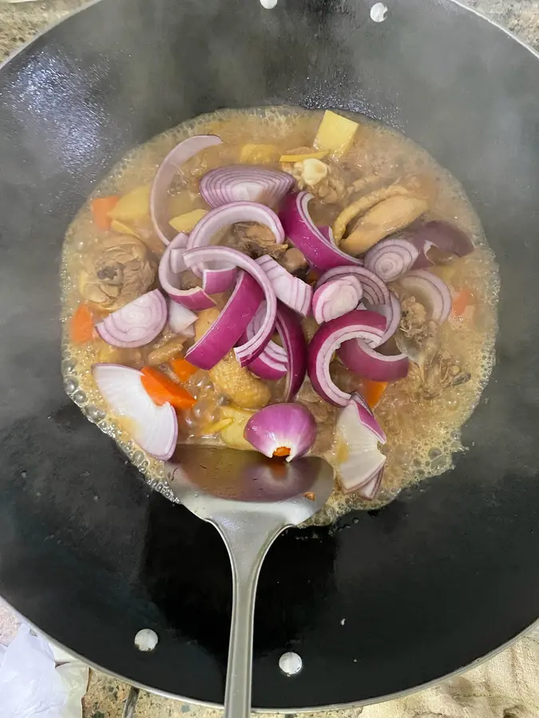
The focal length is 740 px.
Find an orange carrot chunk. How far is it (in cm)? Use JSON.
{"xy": [165, 389], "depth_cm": 44.0}
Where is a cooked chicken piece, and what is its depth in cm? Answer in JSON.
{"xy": [232, 372], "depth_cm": 43.2}
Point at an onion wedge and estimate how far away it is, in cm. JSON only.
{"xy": [137, 409], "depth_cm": 44.3}
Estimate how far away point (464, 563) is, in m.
0.418
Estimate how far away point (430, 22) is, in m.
0.431
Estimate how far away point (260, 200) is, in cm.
44.7
